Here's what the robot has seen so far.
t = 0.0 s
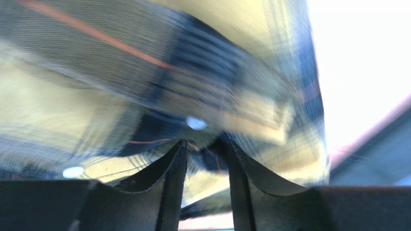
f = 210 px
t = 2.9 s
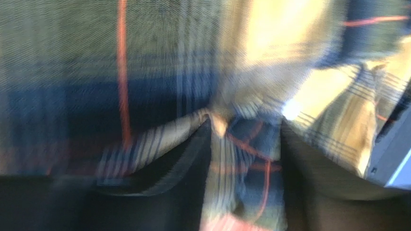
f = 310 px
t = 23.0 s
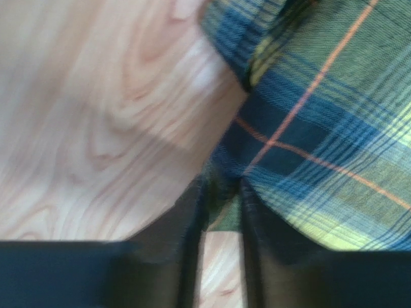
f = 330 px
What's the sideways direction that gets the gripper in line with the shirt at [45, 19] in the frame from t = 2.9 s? left
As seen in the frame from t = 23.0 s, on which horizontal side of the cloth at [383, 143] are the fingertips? left
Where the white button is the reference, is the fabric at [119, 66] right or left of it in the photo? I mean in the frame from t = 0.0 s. left
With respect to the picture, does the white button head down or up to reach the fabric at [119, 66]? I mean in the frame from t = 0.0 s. up
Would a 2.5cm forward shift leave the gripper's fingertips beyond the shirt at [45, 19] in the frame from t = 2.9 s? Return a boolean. true
